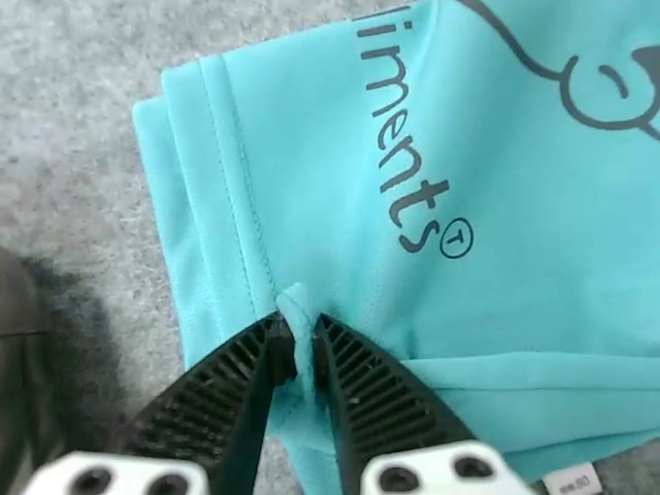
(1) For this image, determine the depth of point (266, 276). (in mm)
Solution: 130 mm
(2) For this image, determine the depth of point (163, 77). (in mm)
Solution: 137 mm
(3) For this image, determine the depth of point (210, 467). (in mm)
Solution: 77 mm
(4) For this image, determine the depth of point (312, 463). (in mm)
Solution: 127 mm
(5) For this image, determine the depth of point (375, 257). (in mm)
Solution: 127 mm
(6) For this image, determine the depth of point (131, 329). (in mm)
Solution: 137 mm
